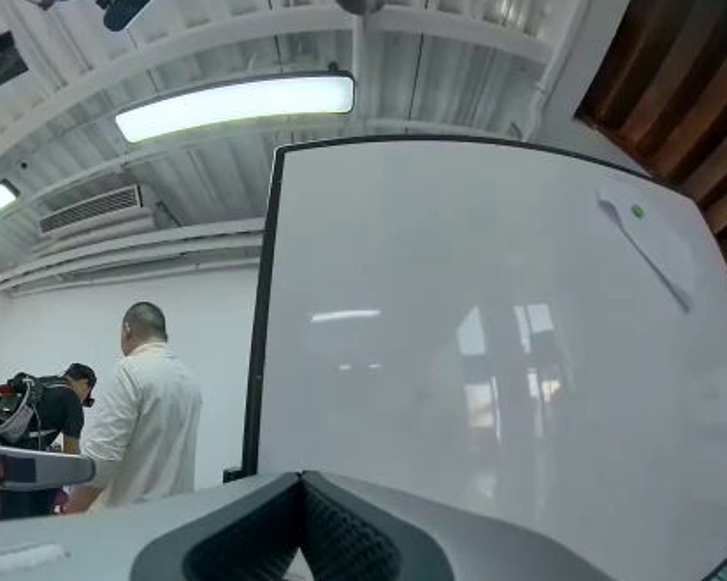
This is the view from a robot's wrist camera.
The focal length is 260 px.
* **sensor-to-surface at (443, 485) distance:** 243 millimetres.
* **the surface at (406, 283) range from camera:** 360 millimetres.
* **the surface at (95, 334) distance from viewpoint:** 1813 millimetres.
* **deeper object, the surface at (222, 134) vs the surface at (401, 430):** The surface at (222, 134).
* **deeper of the surface at (506, 372) and the surface at (113, 195):** The surface at (113, 195).
* **distance between the surface at (406, 283) and the surface at (506, 372):** 167 millimetres.
